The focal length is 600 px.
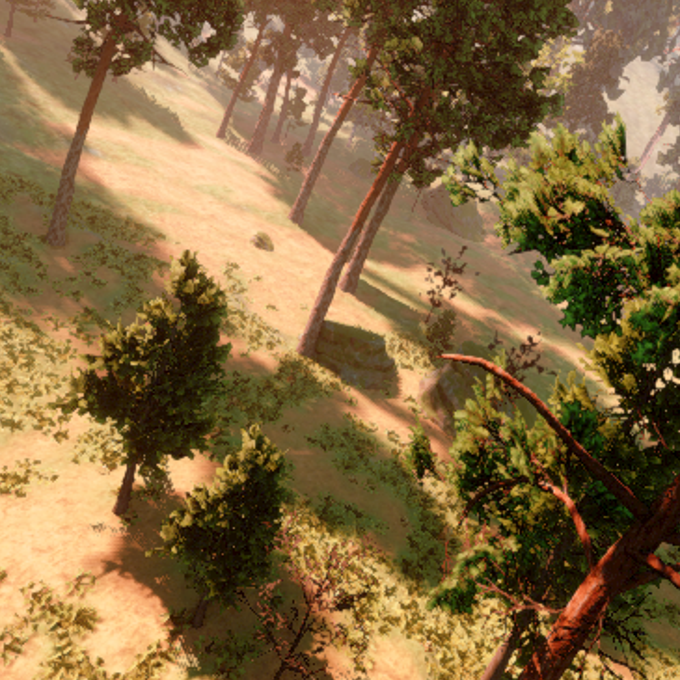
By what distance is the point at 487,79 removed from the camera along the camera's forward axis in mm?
24019

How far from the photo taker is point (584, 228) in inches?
283

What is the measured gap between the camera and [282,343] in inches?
1349

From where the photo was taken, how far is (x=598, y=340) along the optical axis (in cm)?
1472

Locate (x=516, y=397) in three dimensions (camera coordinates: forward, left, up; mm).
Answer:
(33208, -10005, -3082)

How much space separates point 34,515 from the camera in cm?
2077

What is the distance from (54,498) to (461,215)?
5176 cm

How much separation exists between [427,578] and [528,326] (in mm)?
29360

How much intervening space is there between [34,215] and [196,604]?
23.0 meters

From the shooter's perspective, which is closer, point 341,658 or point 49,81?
point 341,658

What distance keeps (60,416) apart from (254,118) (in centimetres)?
5435

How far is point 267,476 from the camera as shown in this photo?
1609 cm

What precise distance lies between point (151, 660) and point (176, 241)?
25.9 meters

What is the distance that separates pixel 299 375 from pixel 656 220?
80.2ft

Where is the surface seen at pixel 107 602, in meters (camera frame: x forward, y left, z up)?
(18.66, 6.01, -6.78)

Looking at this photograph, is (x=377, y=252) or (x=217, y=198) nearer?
(x=217, y=198)

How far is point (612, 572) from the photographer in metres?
7.82

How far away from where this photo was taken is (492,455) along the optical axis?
10.8m

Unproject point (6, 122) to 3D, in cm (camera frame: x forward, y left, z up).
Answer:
(4009, 2111, 1432)

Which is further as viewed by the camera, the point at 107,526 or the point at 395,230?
the point at 395,230

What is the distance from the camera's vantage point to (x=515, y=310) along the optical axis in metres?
50.5

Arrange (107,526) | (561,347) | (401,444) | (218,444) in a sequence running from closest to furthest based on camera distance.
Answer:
(107,526) → (218,444) → (401,444) → (561,347)

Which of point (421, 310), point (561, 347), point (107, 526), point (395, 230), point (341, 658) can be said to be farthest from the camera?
point (395, 230)
